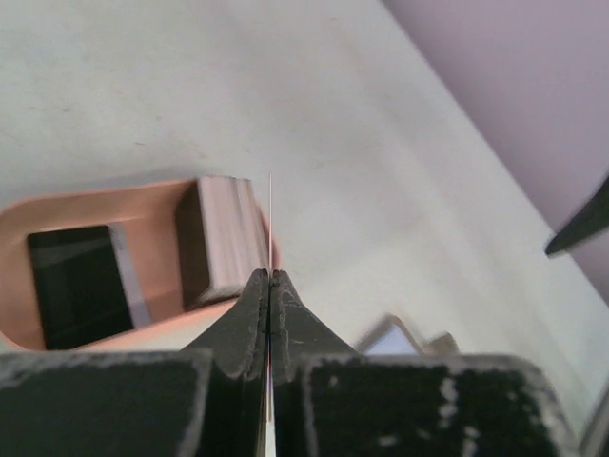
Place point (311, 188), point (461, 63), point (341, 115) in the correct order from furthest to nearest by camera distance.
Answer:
1. point (461, 63)
2. point (341, 115)
3. point (311, 188)

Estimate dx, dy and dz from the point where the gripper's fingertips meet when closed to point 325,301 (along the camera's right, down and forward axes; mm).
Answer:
(31, 47, 219)

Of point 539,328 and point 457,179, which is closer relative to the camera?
point 539,328

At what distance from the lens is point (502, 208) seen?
0.607 metres

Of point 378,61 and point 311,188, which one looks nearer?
point 311,188

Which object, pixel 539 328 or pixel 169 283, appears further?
pixel 539 328

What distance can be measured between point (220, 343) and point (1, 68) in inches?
13.80

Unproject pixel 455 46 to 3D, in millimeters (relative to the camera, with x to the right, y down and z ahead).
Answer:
(261, -318, 730)

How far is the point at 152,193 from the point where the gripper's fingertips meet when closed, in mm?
178

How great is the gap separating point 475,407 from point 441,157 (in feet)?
1.933

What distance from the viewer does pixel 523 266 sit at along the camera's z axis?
561 millimetres

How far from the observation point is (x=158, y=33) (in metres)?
0.410

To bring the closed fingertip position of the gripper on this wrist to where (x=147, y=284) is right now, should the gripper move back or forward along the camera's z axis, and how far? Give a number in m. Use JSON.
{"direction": "forward", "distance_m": 0.142}

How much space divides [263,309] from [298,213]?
0.297 metres

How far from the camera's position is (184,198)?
1.000ft

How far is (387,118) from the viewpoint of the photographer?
55.9 centimetres

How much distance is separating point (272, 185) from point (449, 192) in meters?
0.271

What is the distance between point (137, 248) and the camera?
11.76 inches

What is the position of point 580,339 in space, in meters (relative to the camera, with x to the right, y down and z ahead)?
(0.357, 0.144, 0.552)

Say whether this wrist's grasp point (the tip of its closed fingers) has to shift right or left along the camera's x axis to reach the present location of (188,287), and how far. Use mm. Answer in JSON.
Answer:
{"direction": "left", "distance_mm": 72}

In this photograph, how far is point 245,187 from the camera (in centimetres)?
30.6

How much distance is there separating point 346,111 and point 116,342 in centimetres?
39.0

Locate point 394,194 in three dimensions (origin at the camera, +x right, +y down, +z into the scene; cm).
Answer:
(10.4, -4.0, 49.0)

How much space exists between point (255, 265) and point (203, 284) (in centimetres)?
3.8

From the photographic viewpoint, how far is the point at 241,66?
1.487ft

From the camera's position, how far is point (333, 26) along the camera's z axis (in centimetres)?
59.9

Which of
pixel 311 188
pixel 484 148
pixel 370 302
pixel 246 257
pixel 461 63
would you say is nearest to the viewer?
pixel 246 257
